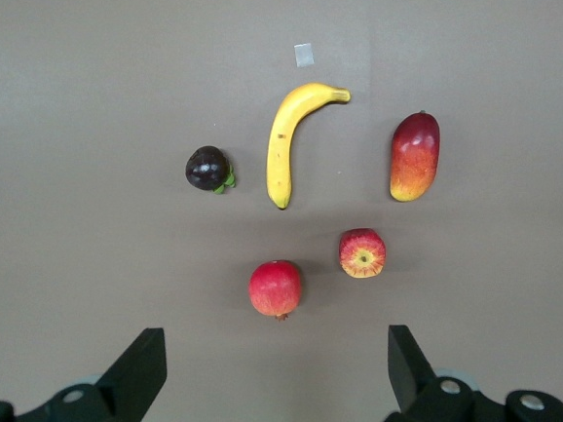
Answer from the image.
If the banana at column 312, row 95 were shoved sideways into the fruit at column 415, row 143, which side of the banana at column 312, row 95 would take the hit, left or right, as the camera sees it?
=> right
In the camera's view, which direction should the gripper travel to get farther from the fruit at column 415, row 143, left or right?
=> left
